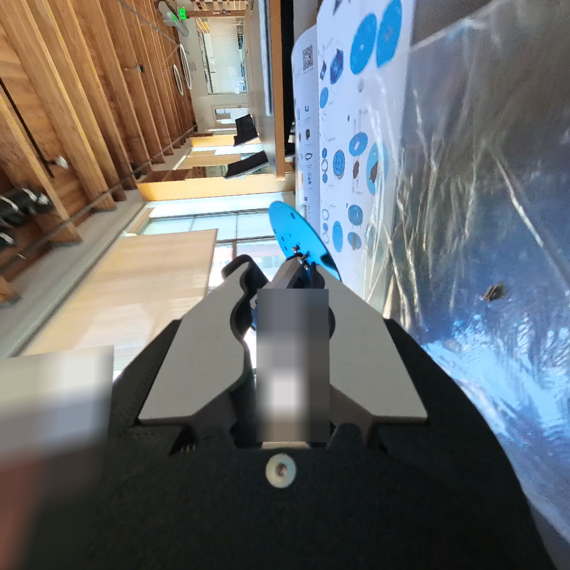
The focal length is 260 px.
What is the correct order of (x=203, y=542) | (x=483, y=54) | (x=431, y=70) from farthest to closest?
1. (x=431, y=70)
2. (x=483, y=54)
3. (x=203, y=542)

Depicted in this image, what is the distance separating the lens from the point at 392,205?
192 millimetres

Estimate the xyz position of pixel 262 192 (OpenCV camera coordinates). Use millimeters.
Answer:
(-406, -1678, 4707)

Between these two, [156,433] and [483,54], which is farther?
[483,54]

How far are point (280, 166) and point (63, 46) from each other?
4736 millimetres

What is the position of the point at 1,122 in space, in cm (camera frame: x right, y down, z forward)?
(-278.1, -159.4, 258.6)

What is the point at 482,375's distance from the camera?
0.12 m

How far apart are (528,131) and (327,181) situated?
25.7 centimetres

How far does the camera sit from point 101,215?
4.23 metres

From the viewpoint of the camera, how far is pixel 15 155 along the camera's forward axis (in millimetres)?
2747

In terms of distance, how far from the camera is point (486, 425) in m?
0.06

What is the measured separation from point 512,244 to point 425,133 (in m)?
0.08

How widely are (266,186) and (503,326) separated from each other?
4.92m

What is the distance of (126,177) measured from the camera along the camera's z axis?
4.53 m

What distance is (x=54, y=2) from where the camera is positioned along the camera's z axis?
3.69 metres

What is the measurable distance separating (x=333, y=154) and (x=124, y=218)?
4.68m

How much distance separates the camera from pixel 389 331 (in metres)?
0.09

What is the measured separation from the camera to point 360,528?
0.135ft

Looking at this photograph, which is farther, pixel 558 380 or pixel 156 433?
pixel 558 380

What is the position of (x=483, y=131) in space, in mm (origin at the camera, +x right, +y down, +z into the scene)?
(86, -67, 113)

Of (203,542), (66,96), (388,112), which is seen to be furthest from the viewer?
(66,96)

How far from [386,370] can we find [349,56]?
0.935ft

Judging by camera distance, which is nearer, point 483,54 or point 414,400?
point 414,400
